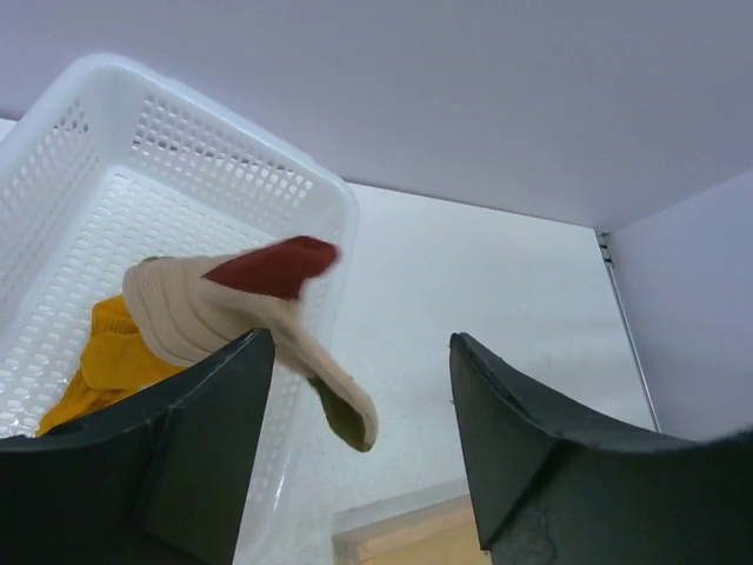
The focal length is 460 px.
With respect to the fingers, the basket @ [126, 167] is located on the left.
The remaining forward travel before the fingers are even with the basket is 29.2cm.
